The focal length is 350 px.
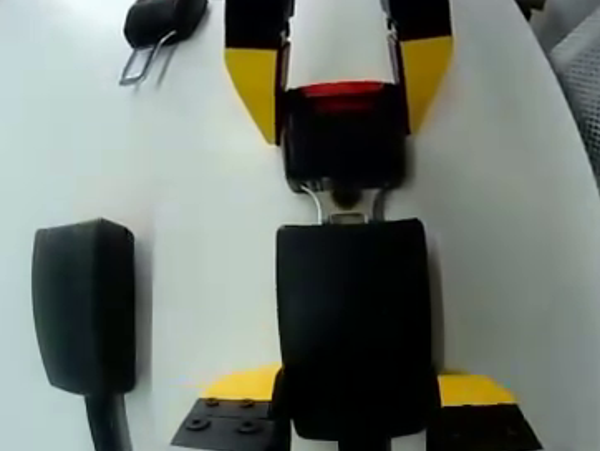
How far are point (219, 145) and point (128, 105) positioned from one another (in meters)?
0.07

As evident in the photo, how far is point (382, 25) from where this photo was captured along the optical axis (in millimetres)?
175

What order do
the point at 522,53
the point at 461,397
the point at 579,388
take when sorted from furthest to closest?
the point at 522,53 → the point at 579,388 → the point at 461,397

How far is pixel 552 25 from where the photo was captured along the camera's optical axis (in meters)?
0.19

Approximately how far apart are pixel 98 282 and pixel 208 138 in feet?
0.28

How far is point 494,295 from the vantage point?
0.12 m

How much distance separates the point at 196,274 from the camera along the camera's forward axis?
0.474 ft

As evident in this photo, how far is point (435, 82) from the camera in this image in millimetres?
119

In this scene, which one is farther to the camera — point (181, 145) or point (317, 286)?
point (181, 145)

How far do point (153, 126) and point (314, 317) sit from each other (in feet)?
0.44

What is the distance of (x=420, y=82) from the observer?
0.12 meters

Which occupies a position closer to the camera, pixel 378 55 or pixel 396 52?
pixel 396 52

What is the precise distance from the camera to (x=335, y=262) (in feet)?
0.34

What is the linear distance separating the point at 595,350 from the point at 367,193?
131 millimetres

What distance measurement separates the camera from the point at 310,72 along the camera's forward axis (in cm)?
16.9

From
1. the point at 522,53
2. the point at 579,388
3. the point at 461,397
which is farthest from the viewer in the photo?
the point at 522,53

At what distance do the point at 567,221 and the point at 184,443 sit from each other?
17.2cm

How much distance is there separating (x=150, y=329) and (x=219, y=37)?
16.4 centimetres

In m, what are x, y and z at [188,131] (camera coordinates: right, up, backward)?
(-0.058, 0.046, -0.167)

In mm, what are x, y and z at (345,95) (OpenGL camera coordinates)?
(17, 52, -133)

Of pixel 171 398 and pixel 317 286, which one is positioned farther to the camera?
pixel 171 398

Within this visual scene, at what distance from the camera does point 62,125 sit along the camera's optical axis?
0.606ft

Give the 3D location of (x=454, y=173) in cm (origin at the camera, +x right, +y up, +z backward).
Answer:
(6.8, 2.3, -14.3)
